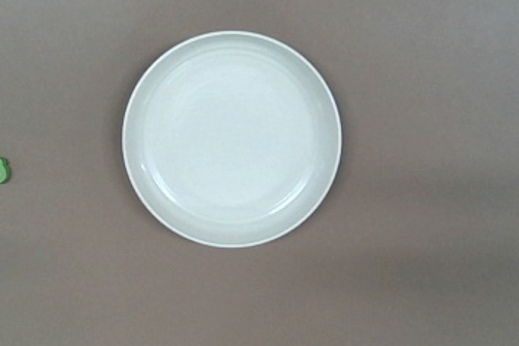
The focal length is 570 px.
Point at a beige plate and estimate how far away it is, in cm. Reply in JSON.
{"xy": [231, 140], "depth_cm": 53.7}
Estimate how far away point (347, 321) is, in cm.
58.7
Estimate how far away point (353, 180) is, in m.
0.549
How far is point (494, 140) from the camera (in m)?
0.539
